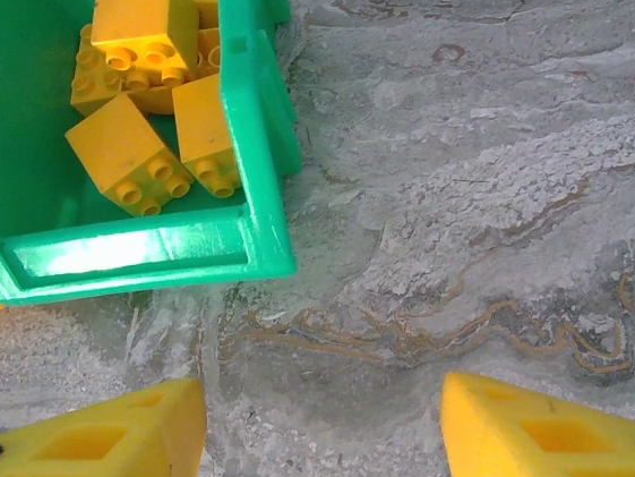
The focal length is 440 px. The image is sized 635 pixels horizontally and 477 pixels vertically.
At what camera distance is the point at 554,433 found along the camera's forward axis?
0.07 m

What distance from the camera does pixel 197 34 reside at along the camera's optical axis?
19.5cm

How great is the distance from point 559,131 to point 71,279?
203 millimetres

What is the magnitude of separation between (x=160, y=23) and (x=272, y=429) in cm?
16.2

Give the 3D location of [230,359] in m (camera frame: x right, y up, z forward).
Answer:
(-0.035, -0.049, 0.180)

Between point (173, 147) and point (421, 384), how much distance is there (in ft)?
0.50

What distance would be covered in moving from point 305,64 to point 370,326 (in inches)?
5.27

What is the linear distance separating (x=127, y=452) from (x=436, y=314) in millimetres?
129

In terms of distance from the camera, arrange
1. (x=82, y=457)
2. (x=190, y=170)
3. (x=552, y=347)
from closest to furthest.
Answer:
(x=82, y=457)
(x=552, y=347)
(x=190, y=170)

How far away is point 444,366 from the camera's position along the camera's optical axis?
16.3cm

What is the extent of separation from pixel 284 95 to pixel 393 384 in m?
0.11

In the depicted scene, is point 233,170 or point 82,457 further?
point 233,170

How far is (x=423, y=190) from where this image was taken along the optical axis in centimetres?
18.6

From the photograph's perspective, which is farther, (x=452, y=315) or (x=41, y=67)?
(x=41, y=67)

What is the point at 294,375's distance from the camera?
0.566 feet

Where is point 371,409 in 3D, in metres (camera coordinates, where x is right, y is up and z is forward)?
(0.020, -0.063, 0.163)

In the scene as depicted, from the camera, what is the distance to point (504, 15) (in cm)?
20.6

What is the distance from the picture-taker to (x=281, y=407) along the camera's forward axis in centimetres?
17.0

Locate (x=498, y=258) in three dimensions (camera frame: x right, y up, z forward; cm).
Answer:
(7.0, -0.8, 17.1)

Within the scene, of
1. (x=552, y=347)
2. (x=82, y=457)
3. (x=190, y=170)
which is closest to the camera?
(x=82, y=457)

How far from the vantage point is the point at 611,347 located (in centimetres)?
15.4

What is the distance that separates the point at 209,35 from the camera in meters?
0.20
